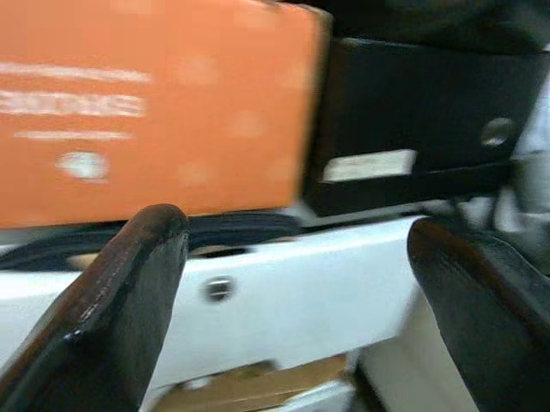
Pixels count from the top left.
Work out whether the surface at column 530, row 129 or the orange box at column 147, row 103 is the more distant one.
The surface at column 530, row 129

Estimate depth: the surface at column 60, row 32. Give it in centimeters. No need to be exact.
Approximately 17 cm

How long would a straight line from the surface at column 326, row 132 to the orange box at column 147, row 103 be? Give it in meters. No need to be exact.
Approximately 0.11 m

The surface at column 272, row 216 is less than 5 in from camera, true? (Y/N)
N

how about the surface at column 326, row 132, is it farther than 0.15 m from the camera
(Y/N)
Y

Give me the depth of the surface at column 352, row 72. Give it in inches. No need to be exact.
Approximately 9 in

